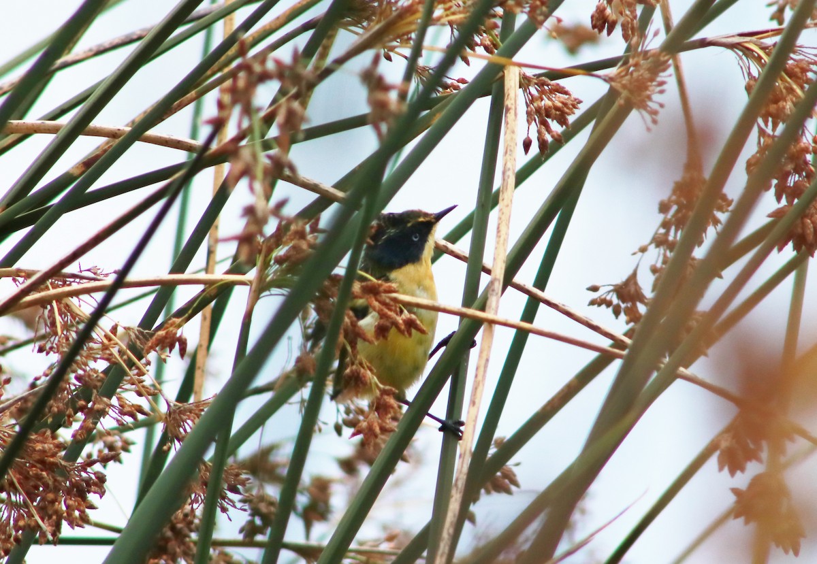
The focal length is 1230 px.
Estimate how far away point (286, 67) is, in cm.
15.9
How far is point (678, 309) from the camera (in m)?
0.18
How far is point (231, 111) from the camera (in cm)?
15.6
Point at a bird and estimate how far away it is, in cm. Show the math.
Location: (411, 277)
Opposite edges: (399, 401), (403, 212)
Size in pixels = √((403 - 399)² + (401 - 212)²) = 189 px
Physical size ≈ 5.3 cm
Depth = focal length × physical size / size in pixels = 1230 × 5.3 / 189 = 34.5 cm
